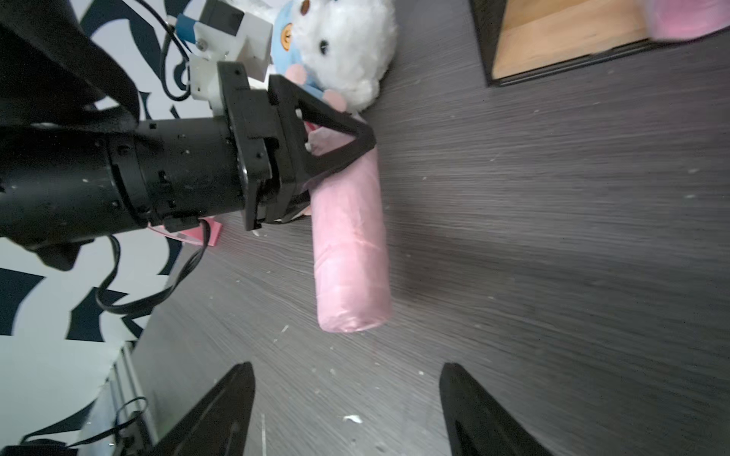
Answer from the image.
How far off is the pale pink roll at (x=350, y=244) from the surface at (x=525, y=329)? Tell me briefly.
Somewhere around 11.5cm.
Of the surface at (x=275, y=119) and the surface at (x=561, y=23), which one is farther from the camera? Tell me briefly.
The surface at (x=561, y=23) is further.
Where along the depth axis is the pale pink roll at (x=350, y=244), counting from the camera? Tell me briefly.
Roughly 16.0cm from the viewpoint.
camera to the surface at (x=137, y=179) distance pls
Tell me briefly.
That's 13.1cm.
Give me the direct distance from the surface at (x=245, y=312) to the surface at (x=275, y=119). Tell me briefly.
roughly 26.4cm
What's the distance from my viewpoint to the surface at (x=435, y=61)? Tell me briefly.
Somewhere near 28.0cm.
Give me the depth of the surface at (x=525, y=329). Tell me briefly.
The surface at (x=525, y=329) sits about 15.2cm away.
